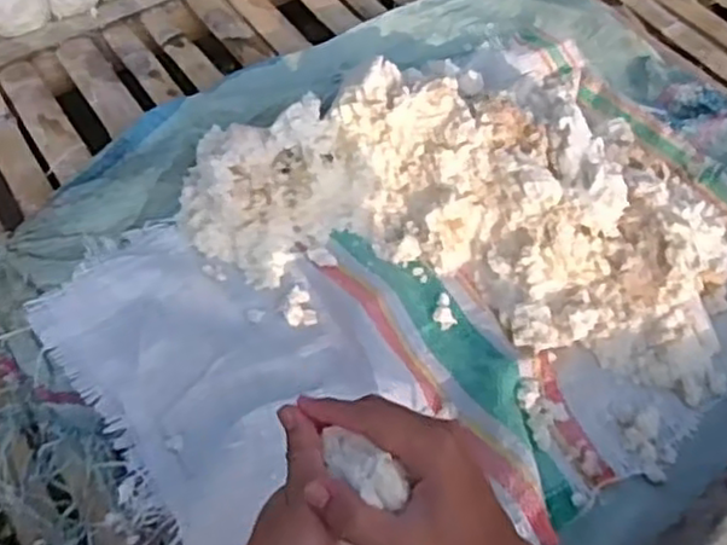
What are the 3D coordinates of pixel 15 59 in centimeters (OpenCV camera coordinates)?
(-46.1, -28.0, 101.8)

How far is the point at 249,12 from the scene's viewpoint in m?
1.095

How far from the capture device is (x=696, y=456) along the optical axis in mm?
770

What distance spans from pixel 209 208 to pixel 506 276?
0.315 metres

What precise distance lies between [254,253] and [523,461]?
33.6 cm

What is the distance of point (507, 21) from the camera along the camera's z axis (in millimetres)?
1060

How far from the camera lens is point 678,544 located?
65.6cm

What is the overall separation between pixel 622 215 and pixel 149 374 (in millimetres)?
491

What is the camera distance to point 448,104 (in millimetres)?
859

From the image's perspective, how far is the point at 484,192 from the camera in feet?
2.848

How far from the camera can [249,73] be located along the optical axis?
0.990 metres

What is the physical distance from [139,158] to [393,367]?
0.374 m

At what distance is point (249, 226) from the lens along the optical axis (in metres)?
0.866

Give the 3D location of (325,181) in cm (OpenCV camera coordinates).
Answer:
(-4.3, -10.2, 88.9)

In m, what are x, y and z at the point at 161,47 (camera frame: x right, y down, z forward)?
(-0.276, -0.305, 1.056)

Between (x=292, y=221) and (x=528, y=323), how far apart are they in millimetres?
271

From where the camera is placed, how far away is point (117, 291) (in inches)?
31.85
